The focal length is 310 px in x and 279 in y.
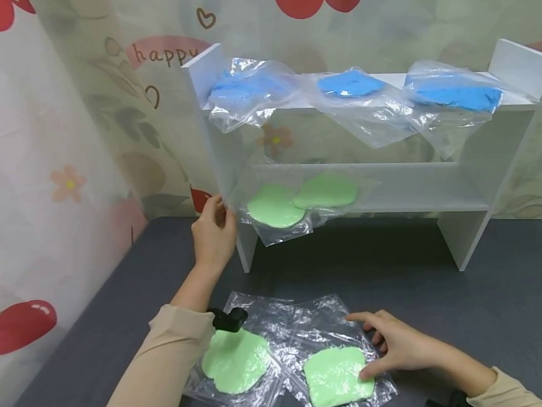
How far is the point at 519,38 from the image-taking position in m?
0.449

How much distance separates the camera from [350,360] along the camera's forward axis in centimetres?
43.5

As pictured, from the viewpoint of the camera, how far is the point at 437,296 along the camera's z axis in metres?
0.510

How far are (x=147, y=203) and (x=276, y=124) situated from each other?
406 mm

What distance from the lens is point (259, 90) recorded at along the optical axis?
37.1 cm

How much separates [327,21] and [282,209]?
1.141 ft

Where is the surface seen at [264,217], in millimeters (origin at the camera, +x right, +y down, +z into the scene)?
(-8, 23, 469)

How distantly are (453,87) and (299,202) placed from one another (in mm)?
261

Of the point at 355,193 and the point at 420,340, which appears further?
the point at 355,193

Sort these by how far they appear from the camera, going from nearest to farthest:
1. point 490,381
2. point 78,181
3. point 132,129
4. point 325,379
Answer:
1. point 490,381
2. point 325,379
3. point 78,181
4. point 132,129

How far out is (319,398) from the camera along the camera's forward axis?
40.4 centimetres

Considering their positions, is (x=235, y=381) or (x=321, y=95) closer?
(x=321, y=95)

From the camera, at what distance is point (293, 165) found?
1.883ft

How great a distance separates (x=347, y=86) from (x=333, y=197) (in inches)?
6.93

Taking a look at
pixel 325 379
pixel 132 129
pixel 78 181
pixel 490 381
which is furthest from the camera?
pixel 132 129

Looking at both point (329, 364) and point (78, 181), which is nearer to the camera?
point (329, 364)

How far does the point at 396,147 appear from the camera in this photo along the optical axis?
61.0 centimetres

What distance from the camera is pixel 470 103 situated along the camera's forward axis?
31.5 cm

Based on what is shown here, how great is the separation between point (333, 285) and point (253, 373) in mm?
206

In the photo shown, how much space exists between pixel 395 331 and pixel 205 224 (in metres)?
0.303

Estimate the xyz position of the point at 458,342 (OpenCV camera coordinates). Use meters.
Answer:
(0.284, 0.236, 0.436)

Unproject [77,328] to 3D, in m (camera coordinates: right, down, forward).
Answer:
(-0.312, 0.227, 0.569)

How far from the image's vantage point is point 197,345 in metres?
0.385
